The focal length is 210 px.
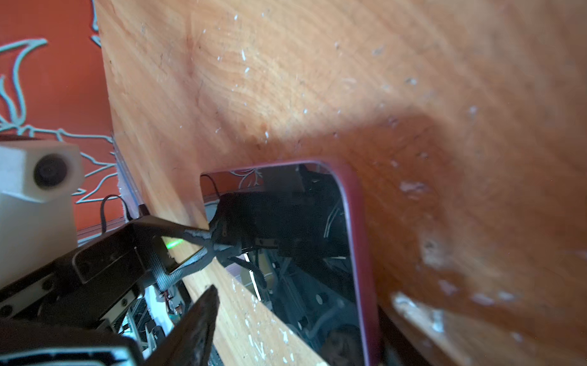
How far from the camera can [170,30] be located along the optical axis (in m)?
0.163

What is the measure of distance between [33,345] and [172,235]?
10.1 centimetres

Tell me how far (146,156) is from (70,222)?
0.540 ft

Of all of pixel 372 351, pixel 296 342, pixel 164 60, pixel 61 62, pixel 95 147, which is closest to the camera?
pixel 372 351

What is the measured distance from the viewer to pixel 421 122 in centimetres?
6.6

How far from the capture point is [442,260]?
7.2cm

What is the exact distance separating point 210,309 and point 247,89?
102 millimetres

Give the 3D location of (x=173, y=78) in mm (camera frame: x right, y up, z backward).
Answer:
(-104, 85, -178)

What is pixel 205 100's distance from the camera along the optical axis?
0.150 m

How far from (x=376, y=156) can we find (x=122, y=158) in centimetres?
53.0

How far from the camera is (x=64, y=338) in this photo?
0.281 ft

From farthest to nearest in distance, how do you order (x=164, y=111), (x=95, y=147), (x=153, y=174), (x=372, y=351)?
(x=95, y=147)
(x=153, y=174)
(x=164, y=111)
(x=372, y=351)

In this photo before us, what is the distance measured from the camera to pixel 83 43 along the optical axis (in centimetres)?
35.9

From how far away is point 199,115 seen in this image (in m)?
0.162

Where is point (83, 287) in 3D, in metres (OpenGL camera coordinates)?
(-0.145, -0.068, -0.142)

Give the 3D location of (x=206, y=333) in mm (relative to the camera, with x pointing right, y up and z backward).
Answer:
(-35, -55, -84)

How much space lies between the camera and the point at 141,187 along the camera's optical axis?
36.6 centimetres

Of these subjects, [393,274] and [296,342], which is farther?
[296,342]

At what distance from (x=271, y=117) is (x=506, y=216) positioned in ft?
0.307

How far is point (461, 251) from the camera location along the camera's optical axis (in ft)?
0.222

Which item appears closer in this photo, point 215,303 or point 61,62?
point 215,303

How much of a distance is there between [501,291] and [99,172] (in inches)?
27.65

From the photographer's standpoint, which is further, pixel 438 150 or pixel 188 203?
pixel 188 203
